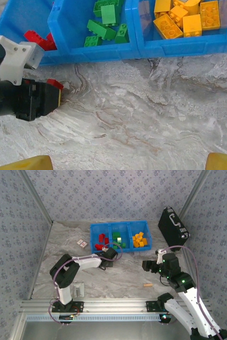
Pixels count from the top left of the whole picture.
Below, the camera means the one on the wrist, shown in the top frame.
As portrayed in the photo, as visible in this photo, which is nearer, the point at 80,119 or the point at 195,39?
the point at 195,39

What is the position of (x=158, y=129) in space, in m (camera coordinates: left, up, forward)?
(-0.076, -0.075, 0.309)

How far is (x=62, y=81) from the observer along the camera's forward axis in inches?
17.15

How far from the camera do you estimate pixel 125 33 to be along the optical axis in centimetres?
38.7

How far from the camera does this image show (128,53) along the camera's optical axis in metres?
0.348

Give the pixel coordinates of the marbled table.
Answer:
[165,121]

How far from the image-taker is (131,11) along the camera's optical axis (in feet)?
0.977

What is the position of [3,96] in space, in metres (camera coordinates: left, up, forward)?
(0.152, -0.017, 0.269)

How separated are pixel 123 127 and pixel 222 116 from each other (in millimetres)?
165

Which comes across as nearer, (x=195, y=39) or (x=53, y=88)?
(x=195, y=39)

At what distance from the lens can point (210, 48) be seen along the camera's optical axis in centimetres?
29.7

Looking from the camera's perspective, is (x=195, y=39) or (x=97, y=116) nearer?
(x=195, y=39)

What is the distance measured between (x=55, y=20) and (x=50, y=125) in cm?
20.8

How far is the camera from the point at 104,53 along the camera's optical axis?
36.4 centimetres

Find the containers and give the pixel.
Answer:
[103, 53]

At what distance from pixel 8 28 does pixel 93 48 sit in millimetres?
216

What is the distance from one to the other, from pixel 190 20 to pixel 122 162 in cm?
27.9

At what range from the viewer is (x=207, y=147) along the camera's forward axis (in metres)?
0.270

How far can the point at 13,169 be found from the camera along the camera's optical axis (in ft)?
0.249
